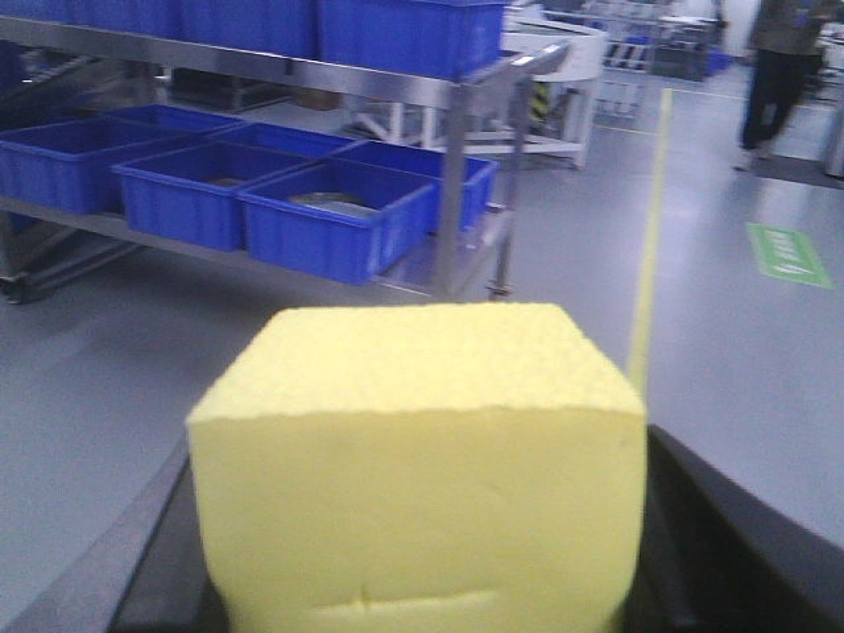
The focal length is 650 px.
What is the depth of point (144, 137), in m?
2.170
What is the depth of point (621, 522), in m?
0.082
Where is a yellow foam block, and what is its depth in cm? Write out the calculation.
Location: (422, 462)
Endpoints: (191, 467), (645, 467)
Size in pixels = 645 − 191 = 454 px
Physical size ≈ 5.5 cm
Distance from the camera = focal length × physical size / size in pixels = 650 × 5.5 / 454 = 7.9 cm
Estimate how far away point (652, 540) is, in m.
0.095
